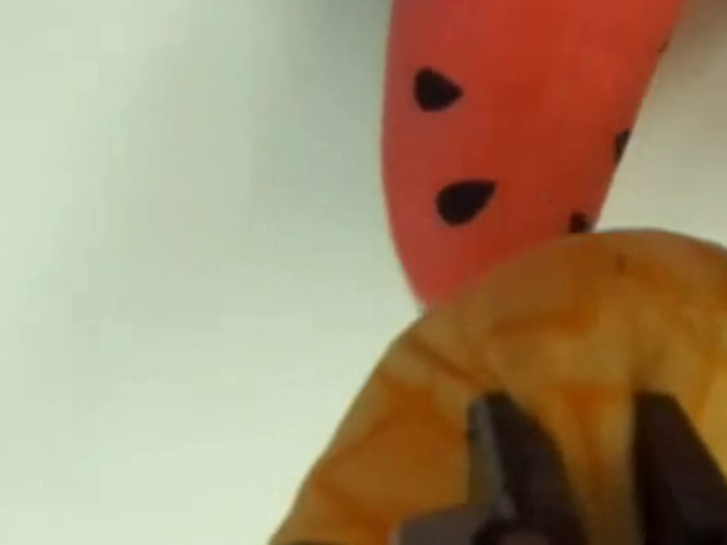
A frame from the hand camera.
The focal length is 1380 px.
Question: How far is the surface at 378,453 from where the picture was taken?
Answer: 6.3 in

Question: i need the depth for the surface at 459,243
Answer: 10.2 in

Question: How far does the surface at 421,442 sit from the surface at 237,337?
Answer: 7.3 in

Question: Distance of the surface at 237,337 from the lens?
Answer: 13.5 in

Question: Less than 3 in from the camera: is that where the surface at 472,322 is? Yes or no?
Answer: no

